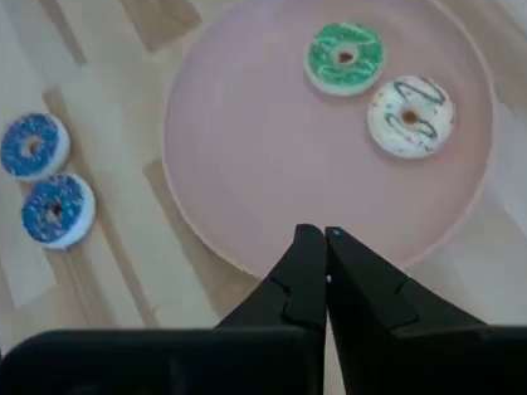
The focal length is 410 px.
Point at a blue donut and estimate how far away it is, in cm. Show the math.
Pixel: (35, 142)
Edges: (9, 172), (58, 122)
Span in the image = sqrt((58 - 9)^2 + (172 - 122)^2) = 70 px
True span: about 4.8 cm
Distance from the camera = focal length * true span / span in the image = 410 * 4.8 / 70 = 28.1 cm
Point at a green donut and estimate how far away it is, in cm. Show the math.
Pixel: (346, 55)
Edges: (306, 59), (385, 59)
Span in the image = 385 - 306 = 79 px
True span: about 4.8 cm
Distance from the camera = focal length * true span / span in the image = 410 * 4.8 / 79 = 24.9 cm
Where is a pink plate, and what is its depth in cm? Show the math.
Pixel: (276, 162)
Edges: (163, 134), (493, 110)
Span in the image = sqrt((493 - 163)^2 + (134 - 110)^2) = 331 px
True span: about 19.4 cm
Distance from the camera = focal length * true span / span in the image = 410 * 19.4 / 331 = 24.0 cm
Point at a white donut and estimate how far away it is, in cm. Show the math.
Pixel: (410, 113)
Edges: (381, 147), (440, 88)
Span in the image = sqrt((440 - 381)^2 + (147 - 88)^2) = 83 px
True span: about 4.7 cm
Distance from the camera = focal length * true span / span in the image = 410 * 4.7 / 83 = 23.2 cm
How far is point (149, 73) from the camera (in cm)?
29.7
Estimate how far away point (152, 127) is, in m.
0.29
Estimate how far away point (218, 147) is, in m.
0.26
